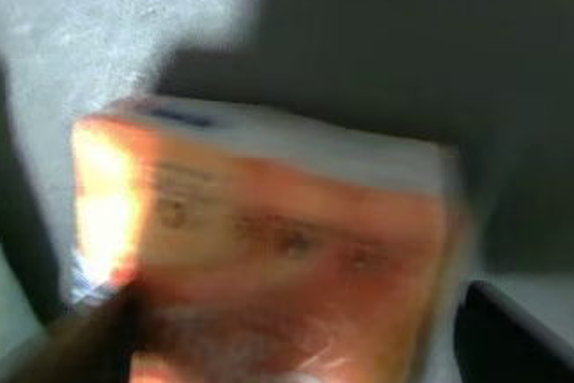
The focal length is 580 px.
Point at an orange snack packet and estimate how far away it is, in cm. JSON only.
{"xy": [275, 220], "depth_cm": 7.6}
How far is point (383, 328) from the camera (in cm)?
7.5
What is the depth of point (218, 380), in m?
0.081
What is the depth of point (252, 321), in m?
0.079
